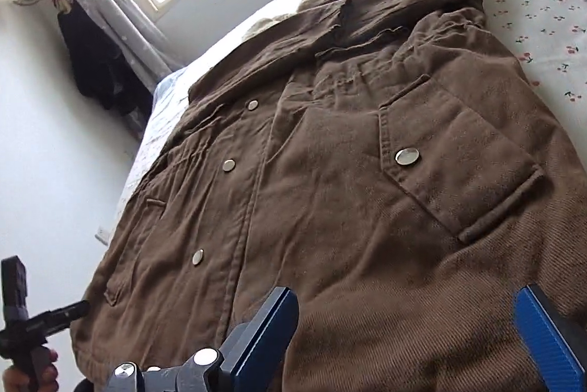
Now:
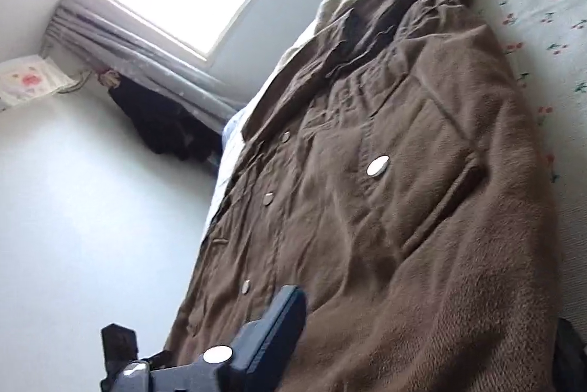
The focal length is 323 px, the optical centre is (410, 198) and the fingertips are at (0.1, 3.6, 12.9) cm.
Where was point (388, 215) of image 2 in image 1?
[438, 204]
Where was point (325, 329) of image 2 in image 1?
[356, 309]
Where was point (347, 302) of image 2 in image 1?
[372, 284]
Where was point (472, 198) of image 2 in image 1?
[538, 201]
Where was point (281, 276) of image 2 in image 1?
[254, 251]
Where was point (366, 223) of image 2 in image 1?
[405, 208]
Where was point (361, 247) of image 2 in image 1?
[400, 231]
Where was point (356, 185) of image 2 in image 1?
[380, 169]
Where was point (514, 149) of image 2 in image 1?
[573, 168]
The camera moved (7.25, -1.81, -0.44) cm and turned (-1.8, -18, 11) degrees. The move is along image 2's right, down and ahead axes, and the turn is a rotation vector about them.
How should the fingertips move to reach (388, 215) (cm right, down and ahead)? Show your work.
In image 1: (438, 204)
Lens distortion: small
Corrected for the turn = (438, 204) rotated by (1.8, 18, -11) degrees = (546, 178)
Shift in x = 546 - 388 = 158 px
Pixels from centre = 546 - 410 = 136 px
Depth = (focal length × move right - pixels from centre × move ahead) / shift = (323 × 7.25 - 136 × (-0.44)) / 158 = (2341.75 - (-59.84)) / 158 = 2401.59 / 158 = 15.2 cm
Right of the camera = (x - centre x) × depth / focal length = (388 - 410) × 15.2 / 323 = -1.0 cm
Down from the camera = (y - centre y) × depth / focal length = (215 - 198) × 15.2 / 323 = 0.8 cm
From the fingertips = (right, down, depth) - fingertips = (-1.0, 0.8, 15.2) - (0.1, 3.6, 12.9) = (-1.1, -2.8, 2.3) cm
Is that point where the fingertips would close? no
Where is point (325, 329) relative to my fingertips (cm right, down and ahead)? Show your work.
In image 1: (356, 309)
Lens distortion: large, but it mostly cancels out here
Corrected for the turn = (356, 309) rotated by (1.8, 18, -11) degrees = (479, 297)
Shift in x = 479 - 325 = 154 px
Pixels from centre = 479 - 410 = 69 px
Depth = (focal length × move right - pixels from centre × move ahead) / shift = (323 × 7.25 - 69 × (-0.44)) / 154 = (2341.75 - (-30.36)) / 154 = 2372.11 / 154 = 15.4 cm
Right of the camera ≈ -4.4 cm
Down from the camera ≈ 6.8 cm
From the fingertips = (right, down, depth) - fingertips = (-4.4, 6.8, 15.4) - (0.1, 3.6, 12.9) = (-4.5, 3.2, 2.5) cm
Is that point where the fingertips would close? no
